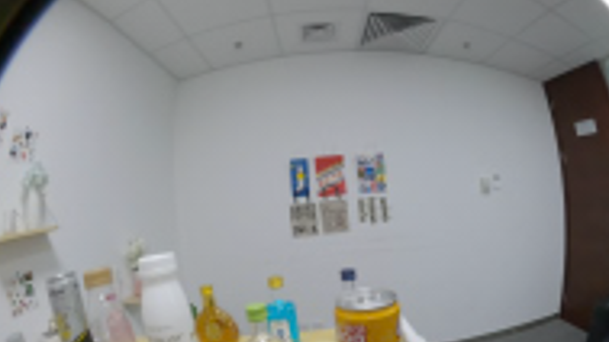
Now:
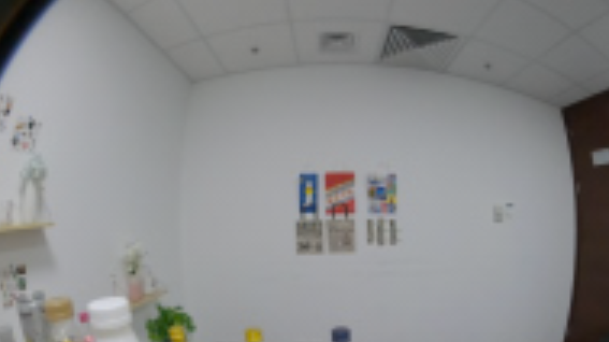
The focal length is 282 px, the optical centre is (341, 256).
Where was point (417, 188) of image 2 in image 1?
[404, 166]
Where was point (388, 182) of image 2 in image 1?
[376, 162]
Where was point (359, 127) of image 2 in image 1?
[344, 111]
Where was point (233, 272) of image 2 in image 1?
[232, 261]
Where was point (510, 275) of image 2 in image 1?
[502, 245]
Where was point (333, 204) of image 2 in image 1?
[324, 187]
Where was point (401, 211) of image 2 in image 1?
[390, 189]
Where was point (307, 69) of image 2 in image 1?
[290, 59]
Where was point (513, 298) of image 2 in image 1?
[507, 267]
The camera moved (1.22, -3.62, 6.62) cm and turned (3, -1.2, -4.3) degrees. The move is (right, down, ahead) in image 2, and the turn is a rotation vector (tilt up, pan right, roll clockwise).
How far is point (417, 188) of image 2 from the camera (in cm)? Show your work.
In image 1: (404, 166)
Lens distortion: small
Without the rotation = (404, 166) rotated by (-3, 1.2, 4.3) degrees = (415, 187)
Disparity in x = 415 - 417 = -2 px, too small to triangulate
Estimated depth ≈ 195.5 cm
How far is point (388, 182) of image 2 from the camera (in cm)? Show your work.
In image 1: (376, 162)
Lens distortion: small
Without the rotation = (376, 162) rotated by (-3, 1.2, 4.3) degrees = (388, 181)
Disparity in y = 181 - 182 = -1 px, too small to triangulate
Estimated depth ≈ 194.2 cm
